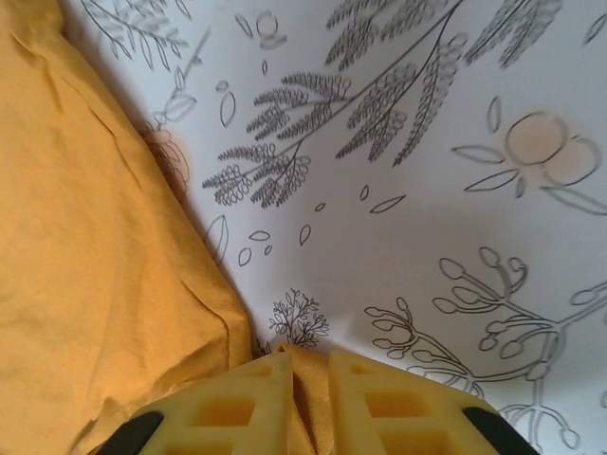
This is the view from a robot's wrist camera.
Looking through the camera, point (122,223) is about 0.13 metres away.
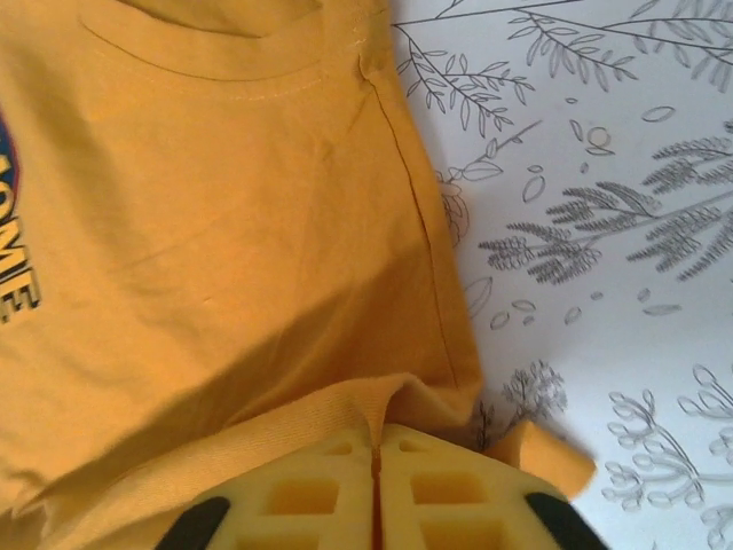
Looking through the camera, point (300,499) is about 0.07 metres away.
